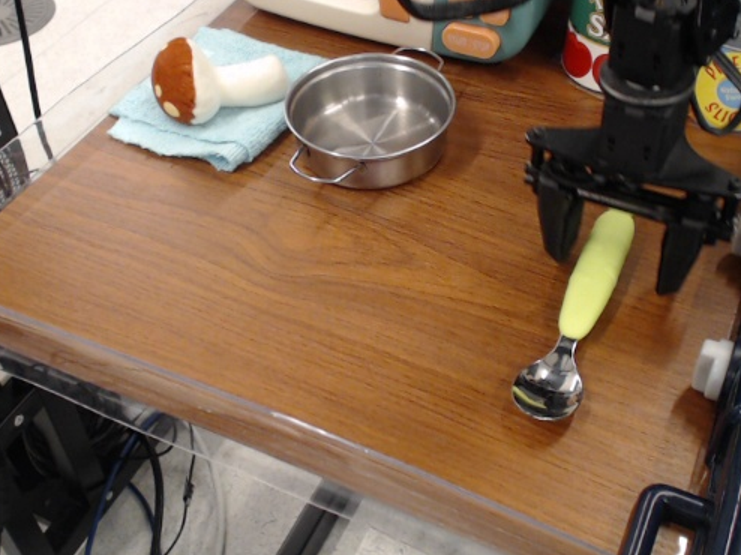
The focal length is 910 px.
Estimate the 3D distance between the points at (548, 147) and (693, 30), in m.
0.09
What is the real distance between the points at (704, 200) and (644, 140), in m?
0.04
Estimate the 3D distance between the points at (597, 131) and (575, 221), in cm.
5.1
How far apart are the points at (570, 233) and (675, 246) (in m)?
0.06
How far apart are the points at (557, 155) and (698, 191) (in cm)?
6.6
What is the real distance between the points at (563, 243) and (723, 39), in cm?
12.6
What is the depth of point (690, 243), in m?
0.41
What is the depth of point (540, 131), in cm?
43.5
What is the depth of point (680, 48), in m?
0.36
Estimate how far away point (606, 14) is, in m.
0.38
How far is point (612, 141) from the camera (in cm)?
40.2
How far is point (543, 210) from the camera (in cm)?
44.3
